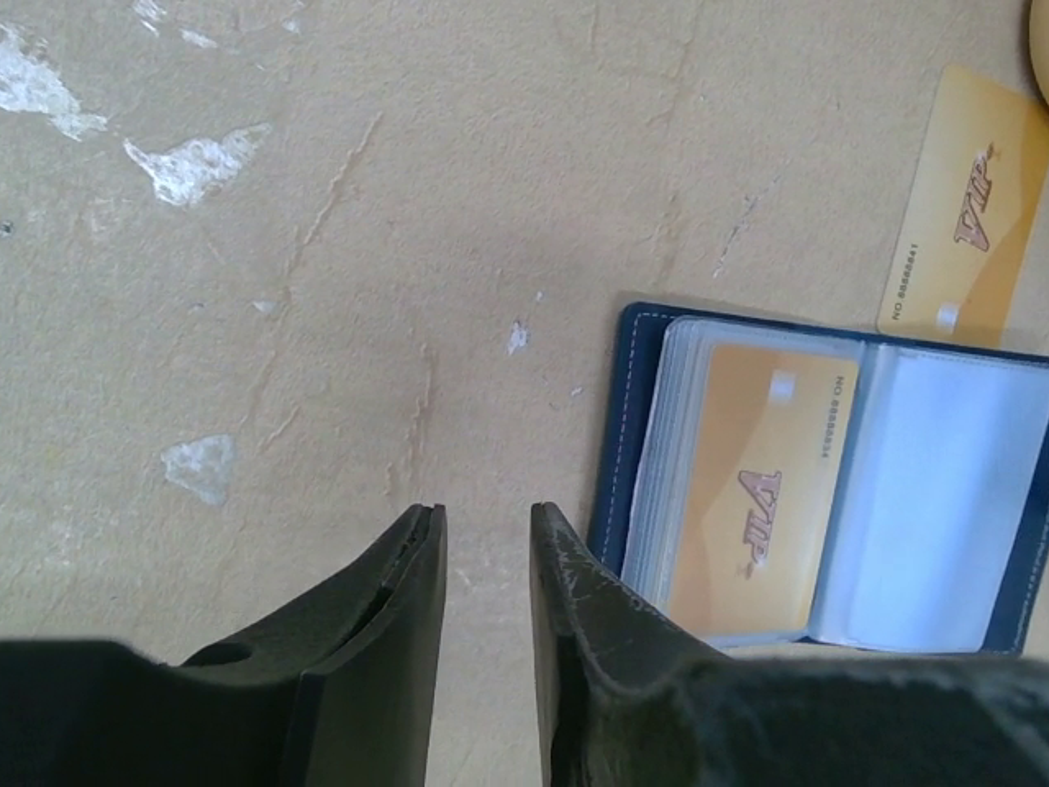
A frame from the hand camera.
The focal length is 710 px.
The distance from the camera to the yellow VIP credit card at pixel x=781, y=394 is 7.9 inches.
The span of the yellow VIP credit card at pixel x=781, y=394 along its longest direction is 3.4 inches.
